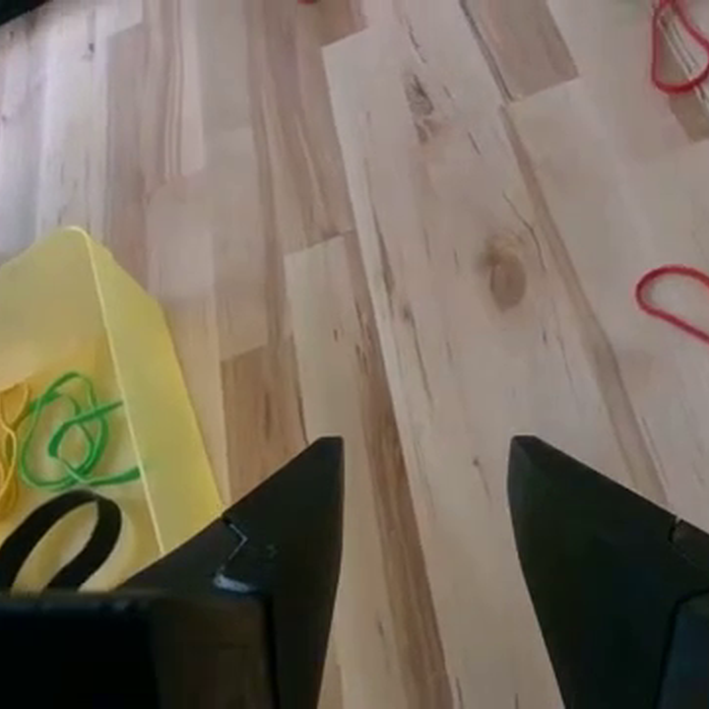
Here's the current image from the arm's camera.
[request] would 0.32 m of forward travel leave the gripper short of the shallow translucent yellow plastic bin @ (x=58, y=314)
[reply] No.
[request] To center the gripper on the shallow translucent yellow plastic bin @ (x=58, y=314), go left or right?
[reply] Left.
